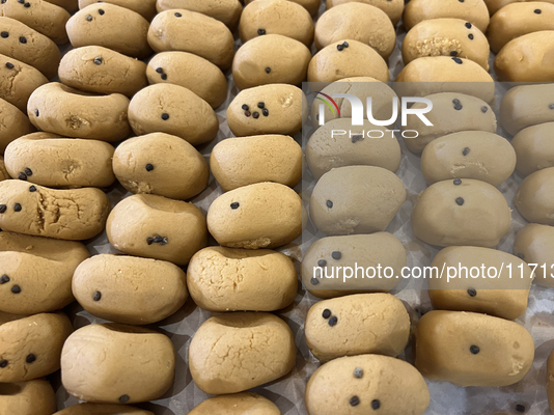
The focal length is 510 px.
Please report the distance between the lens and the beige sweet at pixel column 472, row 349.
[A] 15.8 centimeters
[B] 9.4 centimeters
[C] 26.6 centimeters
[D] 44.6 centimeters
C
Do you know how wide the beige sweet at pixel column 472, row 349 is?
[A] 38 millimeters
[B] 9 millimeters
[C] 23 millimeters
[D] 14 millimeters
A
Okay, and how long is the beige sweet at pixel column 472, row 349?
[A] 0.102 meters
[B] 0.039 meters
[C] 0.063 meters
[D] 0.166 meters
C
